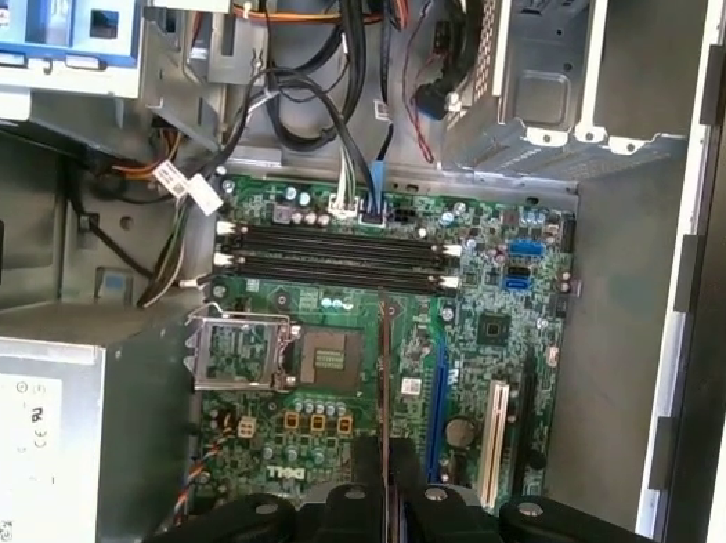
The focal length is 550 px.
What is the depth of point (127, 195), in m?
0.38
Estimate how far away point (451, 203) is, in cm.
36.9
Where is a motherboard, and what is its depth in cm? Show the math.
Position in the image: (416, 321)
Opposite edges: (200, 340), (556, 370)
Apparent size = √((556 - 200)² + (370 - 340)²) = 357 px
Actual size ≈ 24.4 cm
Distance = focal length × actual size / apparent size = 550 × 24.4 / 357 = 37.6 cm
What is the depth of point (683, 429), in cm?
22.5
